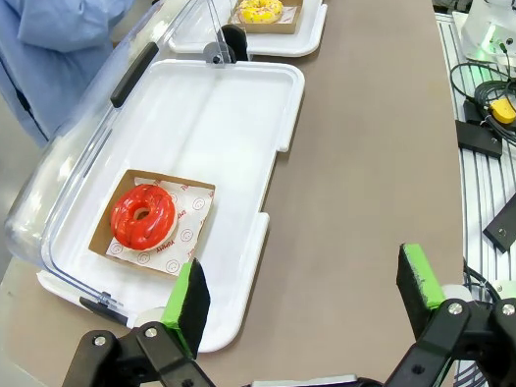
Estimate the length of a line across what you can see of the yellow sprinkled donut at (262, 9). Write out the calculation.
Real size ≈ 9.0 cm
Opposite edges: (238, 8), (282, 8)
Size in pixels = 282 − 238 = 44 px
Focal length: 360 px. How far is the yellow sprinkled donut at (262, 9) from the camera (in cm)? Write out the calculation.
Distance = focal length × real size ÷ size in pixels = 360 × 9.0 ÷ 44 = 73.6 cm
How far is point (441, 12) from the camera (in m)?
2.17
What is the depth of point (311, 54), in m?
0.64
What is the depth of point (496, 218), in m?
0.54
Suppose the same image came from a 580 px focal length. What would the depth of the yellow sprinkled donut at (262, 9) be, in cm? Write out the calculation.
Distance = focal length × real size ÷ size in pixels = 580 × 9.0 ÷ 44 = 118.6 cm
